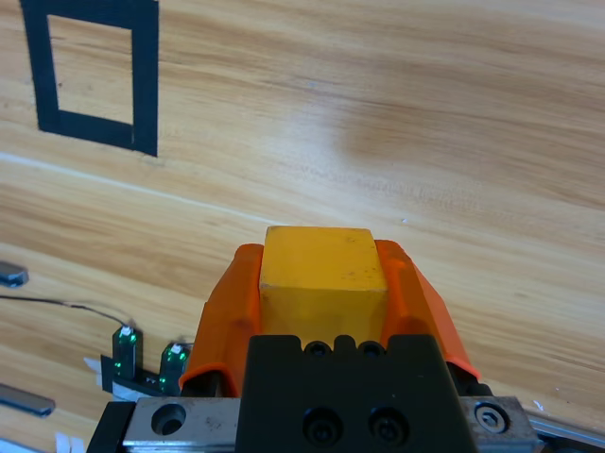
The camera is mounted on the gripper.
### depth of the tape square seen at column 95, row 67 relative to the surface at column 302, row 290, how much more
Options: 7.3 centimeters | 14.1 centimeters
14.1 centimeters

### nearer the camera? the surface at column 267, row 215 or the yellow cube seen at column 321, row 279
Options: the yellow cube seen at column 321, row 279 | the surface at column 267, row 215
the yellow cube seen at column 321, row 279

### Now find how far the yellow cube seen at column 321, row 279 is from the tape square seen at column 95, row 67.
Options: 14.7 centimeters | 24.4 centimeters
24.4 centimeters

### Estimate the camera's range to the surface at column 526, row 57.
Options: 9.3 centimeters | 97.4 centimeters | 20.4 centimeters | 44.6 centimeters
20.4 centimeters

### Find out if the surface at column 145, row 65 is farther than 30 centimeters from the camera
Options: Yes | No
No

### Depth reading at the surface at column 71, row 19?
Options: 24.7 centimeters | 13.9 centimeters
24.7 centimeters

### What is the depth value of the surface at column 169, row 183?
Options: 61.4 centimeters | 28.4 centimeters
28.4 centimeters

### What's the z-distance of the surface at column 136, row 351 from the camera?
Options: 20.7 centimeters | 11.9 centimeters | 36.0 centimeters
36.0 centimeters

